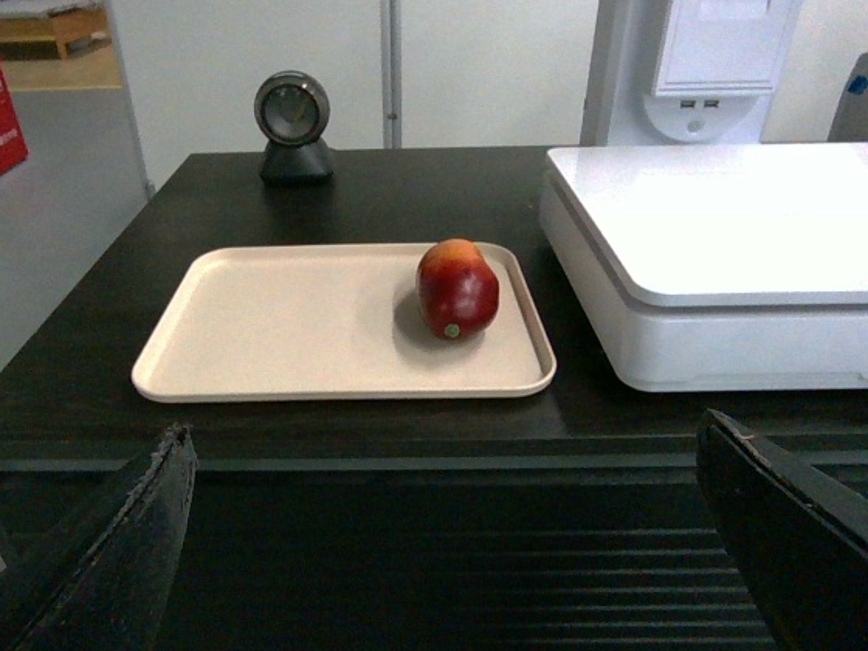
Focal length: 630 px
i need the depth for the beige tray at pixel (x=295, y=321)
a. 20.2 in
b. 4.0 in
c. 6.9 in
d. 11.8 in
a. 20.2 in
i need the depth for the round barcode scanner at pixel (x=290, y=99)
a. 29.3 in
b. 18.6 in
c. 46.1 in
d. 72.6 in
a. 29.3 in
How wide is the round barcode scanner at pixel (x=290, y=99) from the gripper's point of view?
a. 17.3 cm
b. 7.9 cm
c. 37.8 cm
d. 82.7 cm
b. 7.9 cm
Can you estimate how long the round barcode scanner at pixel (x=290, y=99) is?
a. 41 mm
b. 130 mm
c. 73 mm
b. 130 mm
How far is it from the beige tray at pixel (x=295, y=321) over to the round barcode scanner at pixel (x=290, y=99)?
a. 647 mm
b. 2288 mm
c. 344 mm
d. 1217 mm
c. 344 mm
